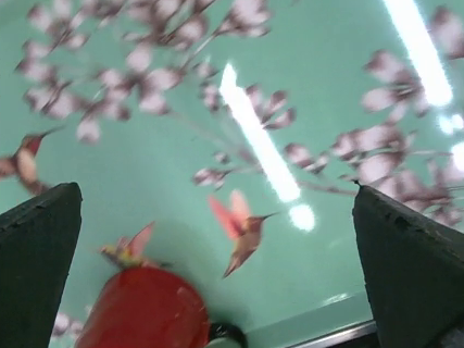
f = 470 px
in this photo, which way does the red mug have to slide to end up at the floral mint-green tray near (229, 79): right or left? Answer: right
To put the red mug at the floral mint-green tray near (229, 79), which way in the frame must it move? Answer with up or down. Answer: up
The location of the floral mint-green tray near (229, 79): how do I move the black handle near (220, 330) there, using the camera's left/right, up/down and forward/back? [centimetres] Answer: 0.6 cm right, then 18.5 cm up, then 5.1 cm back
